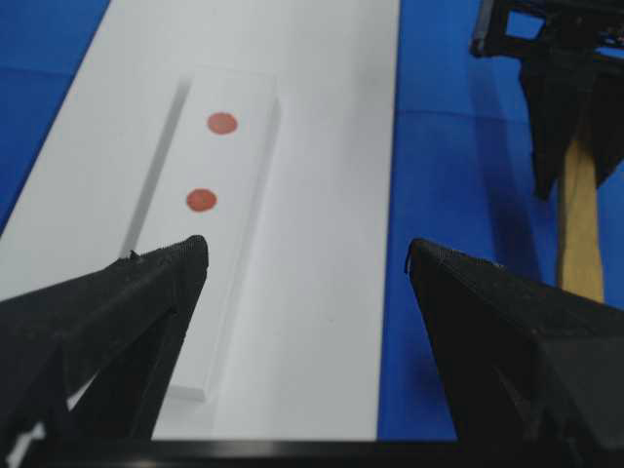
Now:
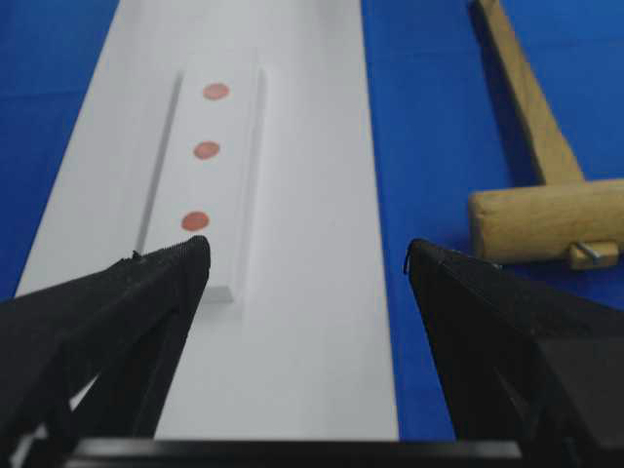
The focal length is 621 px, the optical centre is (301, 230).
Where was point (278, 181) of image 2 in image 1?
[277, 246]
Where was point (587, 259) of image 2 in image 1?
hidden
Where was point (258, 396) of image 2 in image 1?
out of view
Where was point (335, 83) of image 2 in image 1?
[356, 130]
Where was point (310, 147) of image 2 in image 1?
[318, 209]
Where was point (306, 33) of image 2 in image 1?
[332, 57]
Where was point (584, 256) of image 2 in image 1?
hidden
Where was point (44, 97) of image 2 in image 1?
[23, 78]
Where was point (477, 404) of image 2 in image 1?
on the gripper
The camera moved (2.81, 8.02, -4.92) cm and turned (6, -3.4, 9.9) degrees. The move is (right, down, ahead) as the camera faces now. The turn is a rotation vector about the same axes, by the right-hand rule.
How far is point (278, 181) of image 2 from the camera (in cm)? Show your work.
Same point in image 1: (277, 246)
Lens distortion: small
Corrected for the turn = (277, 246) rotated by (-6, 3.4, -9.9) degrees = (322, 312)
Parallax in y = 312 - 181 = 131 px
Pixels from centre = 312 - 230 = 82 px
Depth = (focal length * move down - pixels from centre * move ahead) / parallax = (621 * 8.02 - 82 * (-4.92)) / 131 = (4980.42 - (-403.44)) / 131 = 5383.86 / 131 = 41.1 cm
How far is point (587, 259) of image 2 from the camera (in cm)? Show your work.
Same point in image 1: hidden, so can't triangulate
Depth by eye: about 32.3 cm
